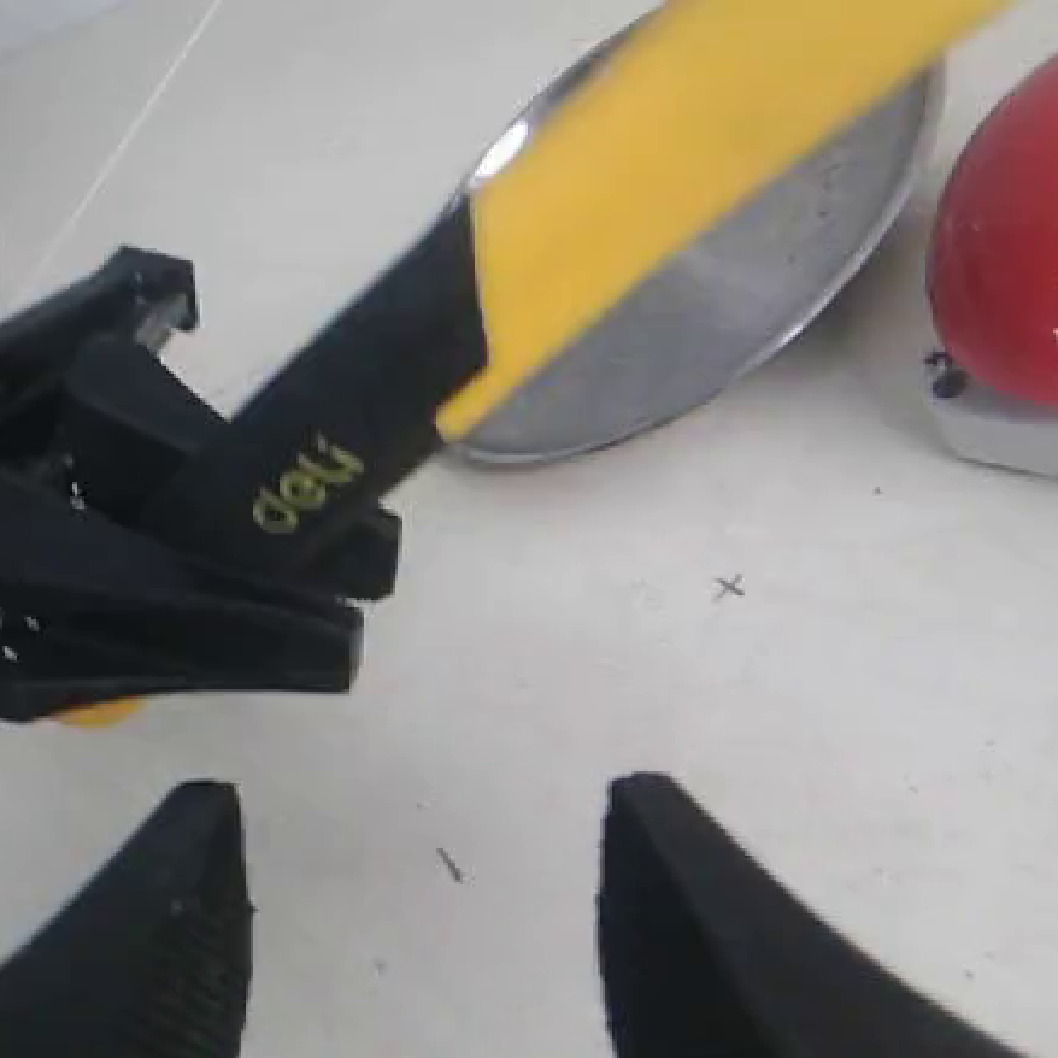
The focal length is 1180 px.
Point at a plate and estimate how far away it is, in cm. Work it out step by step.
Pixel: (779, 278)
Opposite edges: (516, 464), (927, 153)
Span in the image = √((927 - 516)² + (464 - 153)²) = 515 px
Actual span ≈ 14.3 cm
Depth = focal length · actual span / span in the image = 1180 · 14.3 / 515 = 32.8 cm
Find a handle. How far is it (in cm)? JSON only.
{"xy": [683, 133], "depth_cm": 14.4}
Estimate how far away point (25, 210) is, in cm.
97.5
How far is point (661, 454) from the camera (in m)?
0.350
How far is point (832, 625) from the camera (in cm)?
28.4
